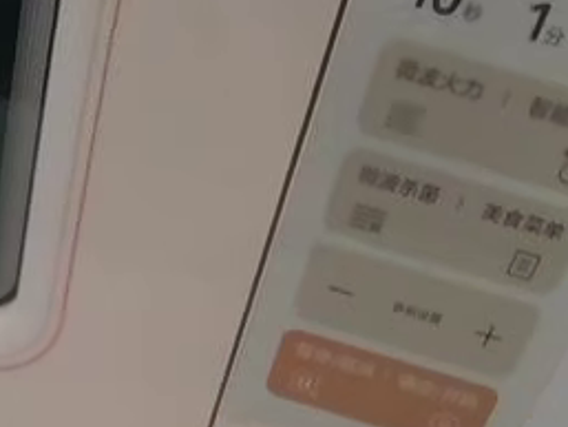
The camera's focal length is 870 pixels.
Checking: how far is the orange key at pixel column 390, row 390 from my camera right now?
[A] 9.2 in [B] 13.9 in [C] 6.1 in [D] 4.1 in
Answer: A
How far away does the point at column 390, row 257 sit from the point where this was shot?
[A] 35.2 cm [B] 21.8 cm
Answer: B
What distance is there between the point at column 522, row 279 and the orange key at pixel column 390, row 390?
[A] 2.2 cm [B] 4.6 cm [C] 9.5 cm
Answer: B
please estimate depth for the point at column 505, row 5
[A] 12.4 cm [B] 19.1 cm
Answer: B
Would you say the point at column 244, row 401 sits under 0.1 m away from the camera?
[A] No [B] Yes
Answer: A
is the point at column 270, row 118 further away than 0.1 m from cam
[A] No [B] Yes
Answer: B
